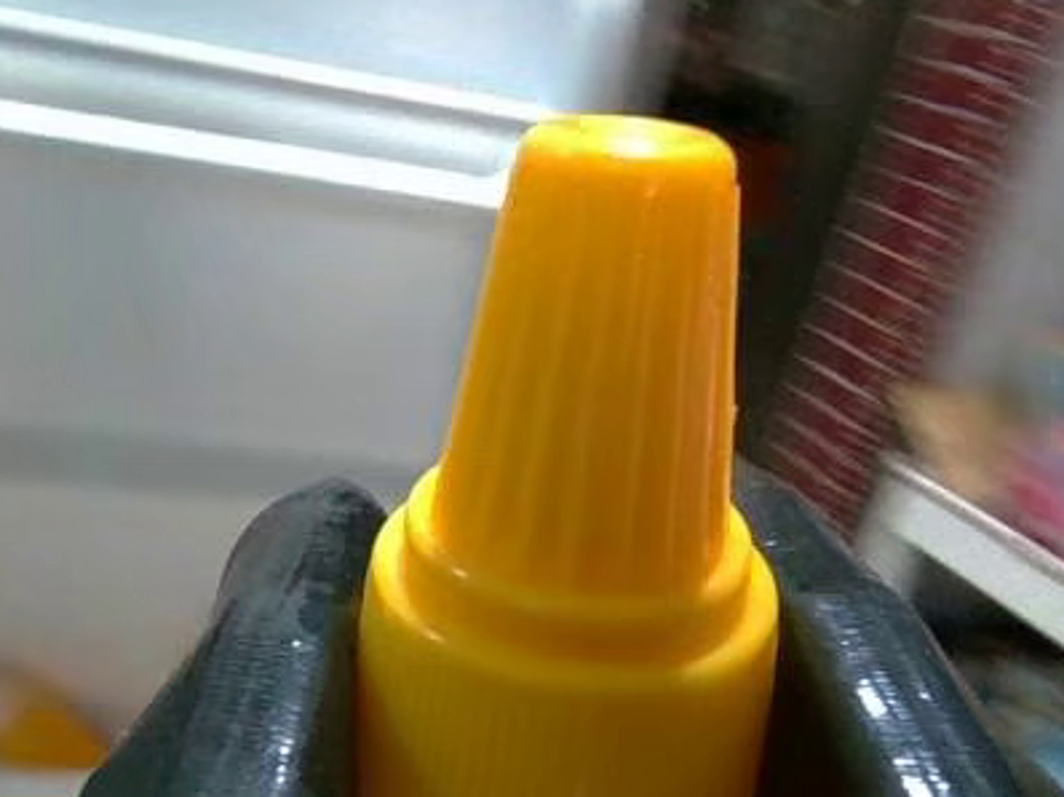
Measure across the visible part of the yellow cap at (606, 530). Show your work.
True size ≈ 2.3 cm
Endpoints: (400, 512), (749, 544)
Size in the image = √((749 − 400)² + (544 − 512)²) = 350 px
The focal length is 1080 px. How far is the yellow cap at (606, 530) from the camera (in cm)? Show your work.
Distance from the camera = focal length × true size / size in the image = 1080 × 2.3 / 350 = 7.1 cm
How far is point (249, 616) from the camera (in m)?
0.07
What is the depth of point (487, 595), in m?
0.07
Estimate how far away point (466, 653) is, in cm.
6.7
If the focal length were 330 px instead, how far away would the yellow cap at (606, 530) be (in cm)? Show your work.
Distance from the camera = focal length × true size / size in the image = 330 × 2.3 / 350 = 2.2 cm
